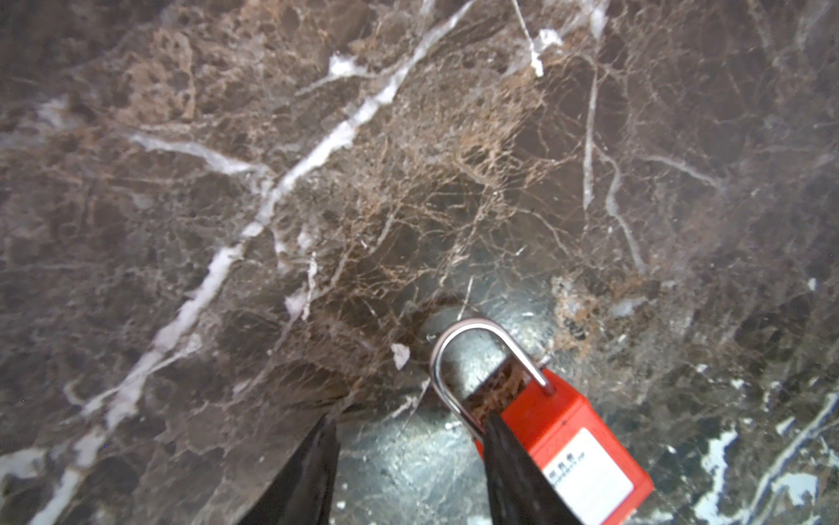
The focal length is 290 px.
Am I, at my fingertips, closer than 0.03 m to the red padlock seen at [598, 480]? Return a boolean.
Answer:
False
